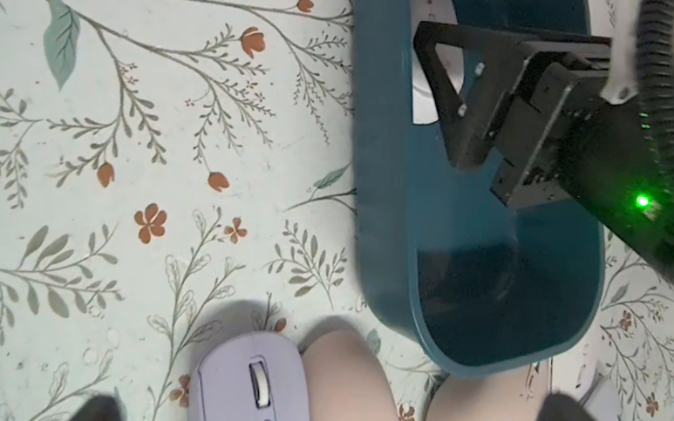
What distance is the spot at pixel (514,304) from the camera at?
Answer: 0.399 m
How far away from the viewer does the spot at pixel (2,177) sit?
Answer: 0.254 m
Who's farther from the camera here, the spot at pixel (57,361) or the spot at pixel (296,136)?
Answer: the spot at pixel (296,136)
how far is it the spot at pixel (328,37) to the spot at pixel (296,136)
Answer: 0.059 m
